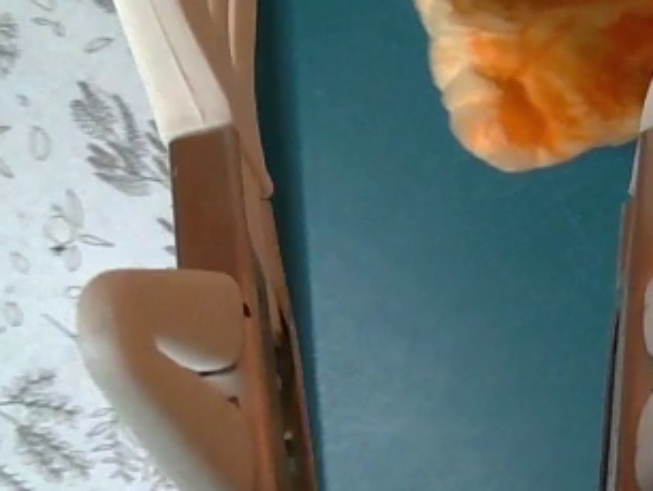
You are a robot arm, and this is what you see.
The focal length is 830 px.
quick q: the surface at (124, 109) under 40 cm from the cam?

Yes.

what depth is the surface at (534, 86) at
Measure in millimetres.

Somewhere near 163 mm.

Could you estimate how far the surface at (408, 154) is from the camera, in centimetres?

It's roughly 21.3 cm from the lens.

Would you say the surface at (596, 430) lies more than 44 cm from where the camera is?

No.

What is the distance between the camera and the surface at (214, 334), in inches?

3.2 in or so.

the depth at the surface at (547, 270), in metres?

I'd say 0.207 m.

